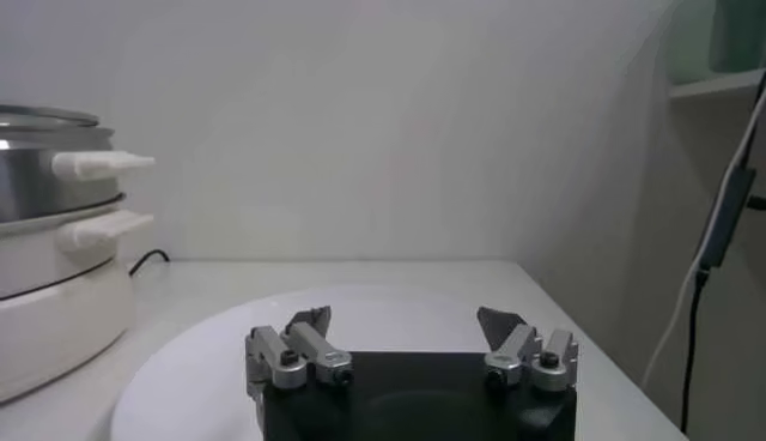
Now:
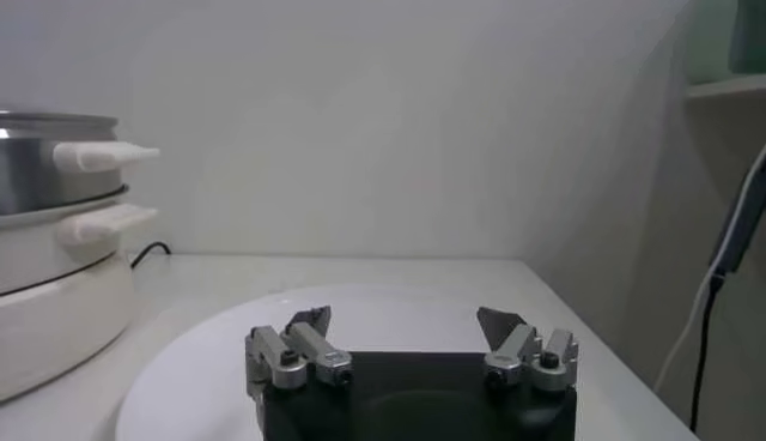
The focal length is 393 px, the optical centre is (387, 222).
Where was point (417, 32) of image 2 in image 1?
[405, 40]
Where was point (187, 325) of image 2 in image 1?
[184, 328]
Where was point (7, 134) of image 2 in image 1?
[8, 145]
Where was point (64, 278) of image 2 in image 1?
[62, 283]
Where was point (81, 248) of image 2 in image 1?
[80, 254]
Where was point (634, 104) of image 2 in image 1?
[620, 105]
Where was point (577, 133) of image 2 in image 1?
[565, 134]
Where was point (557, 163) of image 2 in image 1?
[546, 164]
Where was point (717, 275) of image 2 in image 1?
[702, 270]
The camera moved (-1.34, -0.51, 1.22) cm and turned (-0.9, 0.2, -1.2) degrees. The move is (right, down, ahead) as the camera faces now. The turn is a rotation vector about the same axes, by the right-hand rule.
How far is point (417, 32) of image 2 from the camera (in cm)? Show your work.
In image 1: (405, 40)
Lens distortion: small
Without the rotation = (405, 40) rotated by (0.9, -0.2, 1.2) degrees = (408, 33)
Parallax in x = 408 - 417 = -9 px, too small to triangulate
Estimated depth ≈ 58.9 cm
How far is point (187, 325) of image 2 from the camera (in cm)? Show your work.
In image 1: (184, 328)
Lens distortion: small
Without the rotation = (184, 328) rotated by (0.9, -0.2, 1.2) degrees = (181, 317)
Parallax in y = 317 - 325 = -8 px, too small to triangulate
Estimated depth ≈ 43.6 cm
